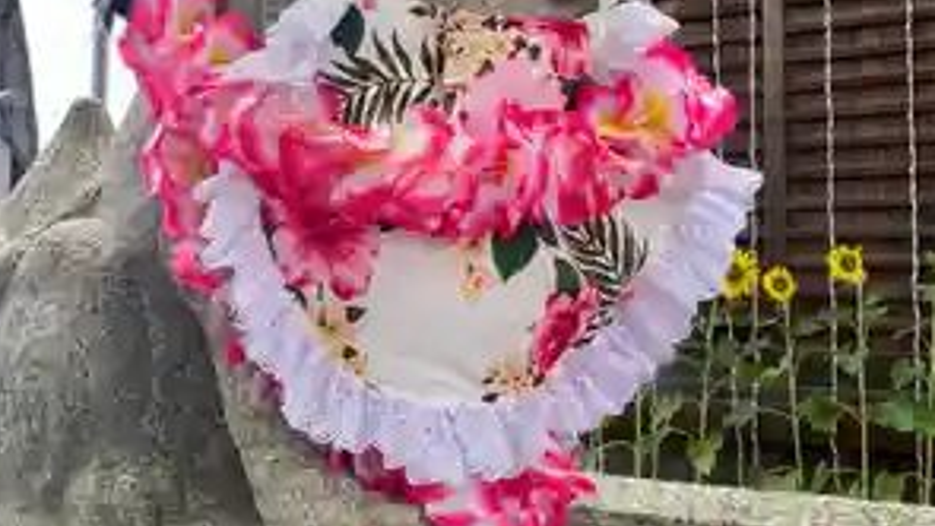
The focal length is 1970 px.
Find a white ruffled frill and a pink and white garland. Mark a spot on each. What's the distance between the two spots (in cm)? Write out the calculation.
White ruffled frill: at (473, 419), depth: about 173.3 cm
Pink and white garland: at (445, 185), depth: about 168.1 cm
Difference in the image plane: about 20.7 cm
Depth difference = 173.3 - 168.1 = 5.2 cm
Straight-line distance = sqrt(difference in the image plane^2 + depth difference^2) = sqrt(20.7^2 + 5.2^2) = 21.3 cm
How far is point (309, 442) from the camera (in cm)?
175.7
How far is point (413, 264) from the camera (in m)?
1.732
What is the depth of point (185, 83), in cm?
178.2
